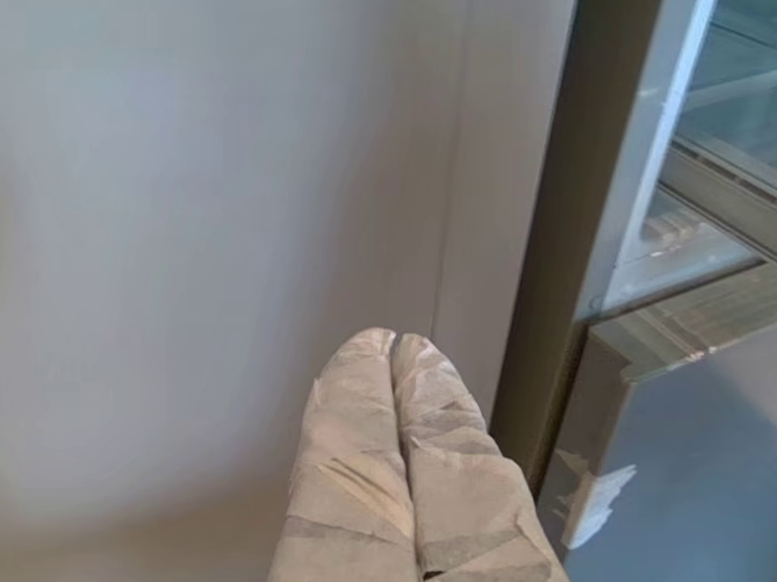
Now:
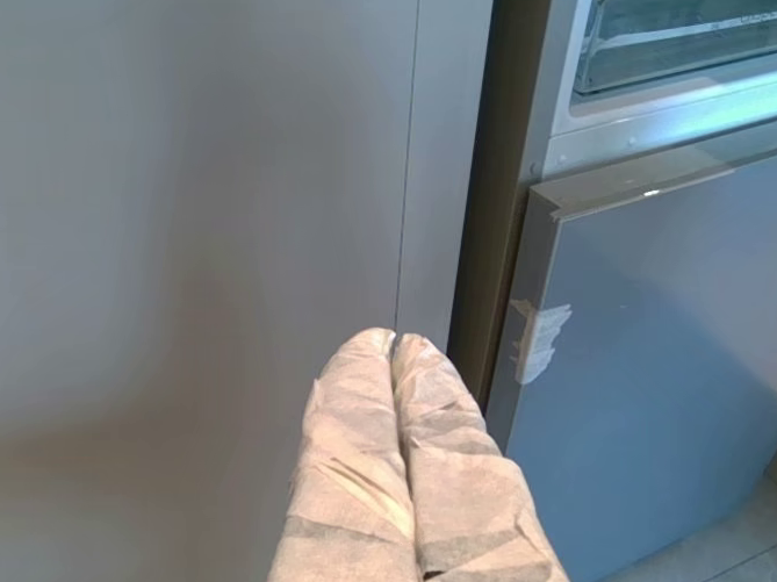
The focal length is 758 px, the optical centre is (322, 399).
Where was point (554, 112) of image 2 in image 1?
[623, 237]
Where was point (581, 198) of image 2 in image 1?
[654, 343]
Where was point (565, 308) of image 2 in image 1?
[628, 469]
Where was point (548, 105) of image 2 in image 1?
[617, 230]
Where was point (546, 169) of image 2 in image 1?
[608, 302]
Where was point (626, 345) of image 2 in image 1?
[692, 489]
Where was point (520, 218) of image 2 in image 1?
[575, 361]
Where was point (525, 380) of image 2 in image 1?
[575, 543]
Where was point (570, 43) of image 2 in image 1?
[648, 165]
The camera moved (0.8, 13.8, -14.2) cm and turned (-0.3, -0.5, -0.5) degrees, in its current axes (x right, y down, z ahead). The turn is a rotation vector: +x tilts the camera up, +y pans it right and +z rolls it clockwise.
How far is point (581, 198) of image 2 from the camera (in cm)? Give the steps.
Same point in image 1: (654, 343)
Lens distortion: small
Corrected for the turn = (654, 343) rotated by (0.3, 0.5, 0.5) degrees = (663, 342)
Parallax in y = 342 - 198 = 144 px
Pixels from centre = 342 - 399 = -57 px
Depth = (focal length * move down - pixels from centre * move ahead) / parallax = (758 * 13.8 - (-57) * (-14.2)) / 144 = (10460.4 - 809.4) / 144 = 9651 / 144 = 67.0 cm
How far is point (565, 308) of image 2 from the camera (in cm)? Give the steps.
Same point in image 1: (628, 469)
Lens distortion: small
Corrected for the turn = (628, 469) rotated by (0.3, 0.5, 0.5) degrees = (635, 468)
Parallax in y = 468 - 308 = 160 px
Pixels from centre = 468 - 399 = 69 px
Depth = (focal length * move down - pixels from centre * move ahead) / parallax = (758 * 13.8 - 69 * (-14.2)) / 160 = (10460.4 - (-979.8)) / 160 = 11440.2 / 160 = 71.5 cm
